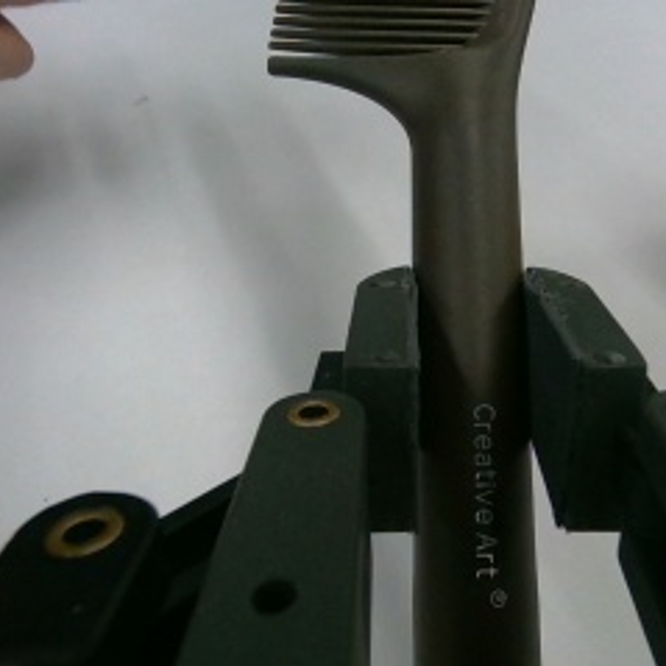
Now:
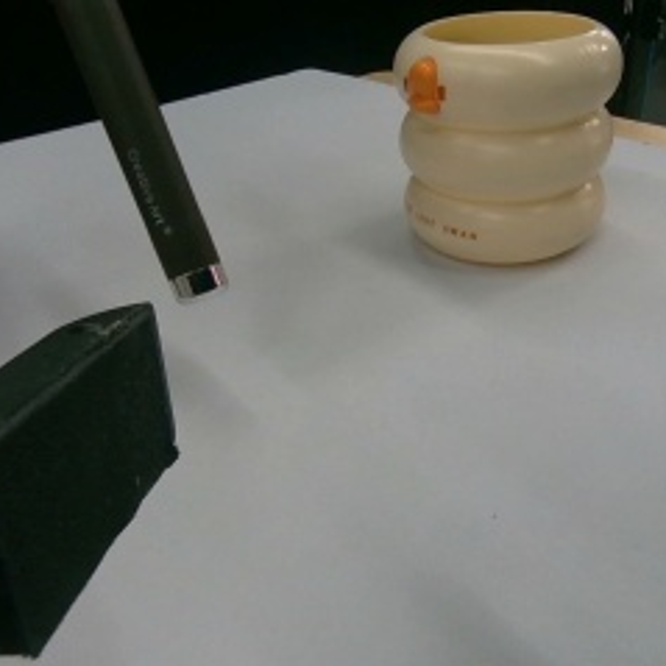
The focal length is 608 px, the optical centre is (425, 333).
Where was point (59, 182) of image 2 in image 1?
[252, 60]
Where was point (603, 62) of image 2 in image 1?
out of view
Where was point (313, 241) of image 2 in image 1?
[589, 249]
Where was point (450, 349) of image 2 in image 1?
out of view
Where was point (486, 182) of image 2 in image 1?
out of view
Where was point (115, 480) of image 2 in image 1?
on the gripper
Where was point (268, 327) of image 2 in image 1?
hidden
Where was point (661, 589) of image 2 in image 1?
out of view
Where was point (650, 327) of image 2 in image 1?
out of view
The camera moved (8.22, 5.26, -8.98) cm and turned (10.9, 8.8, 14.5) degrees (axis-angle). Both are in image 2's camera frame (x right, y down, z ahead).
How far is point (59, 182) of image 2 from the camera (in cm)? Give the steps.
Match in image 1: (252, 60)
Lens distortion: small
Without the rotation = (252, 60) rotated by (-10.9, -8.8, -14.5) degrees = (110, 239)
Disparity in y = 239 - 182 = 57 px
Pixels from centre = 239 - 333 = -94 px
Depth = (focal length * move down - pixels from centre * move ahead) / disparity = (608 * 5.26 - (-94) * (-8.98)) / 57 = (3198.08 - 844.12) / 57 = 2353.96 / 57 = 41.3 cm
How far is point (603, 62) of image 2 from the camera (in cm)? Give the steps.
Match in image 1: out of view, so can't triangulate
Depth ~ 25.2 cm
